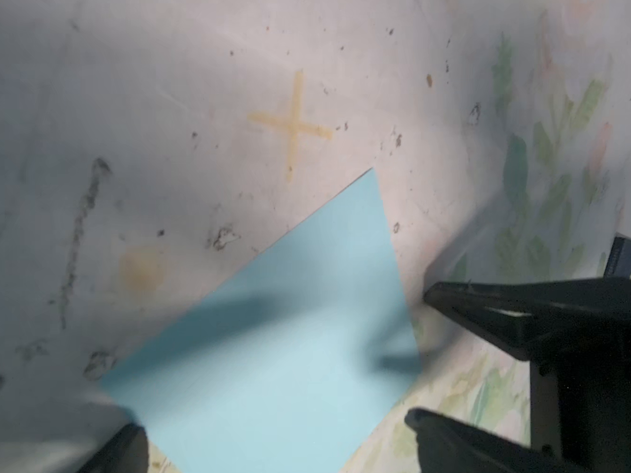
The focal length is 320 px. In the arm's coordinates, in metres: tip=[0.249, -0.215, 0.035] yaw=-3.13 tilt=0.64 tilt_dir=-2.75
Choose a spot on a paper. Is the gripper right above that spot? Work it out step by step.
Paper: pixel (262, 388)
Spot straight below the gripper: (245, 383)
Gap right in the image ~ 0.007 m
Gap up in the image ~ -0.005 m
Image right, in the arm's axes = (cos(yaw), sin(yaw)) = (cos(-3.13), sin(-3.13)) = (-1.000, -0.012)
Image up, in the arm's axes = (-sin(yaw), cos(yaw)) = (0.012, -1.000)
Move = gap right * image right + gap up * image up = 0.007 * (-1.000, -0.012) + (-0.005) * (0.012, -1.000) = (-0.007, 0.005) m
New position = tip + move = (0.249, -0.215) + (-0.007, 0.005) = (0.242, -0.210) m
Length of the move = sqrt((-0.007)**2 + 0.005**2) = 0.009 m
Lined up (within 0.02 m)? 0.009 < 0.02, so yes
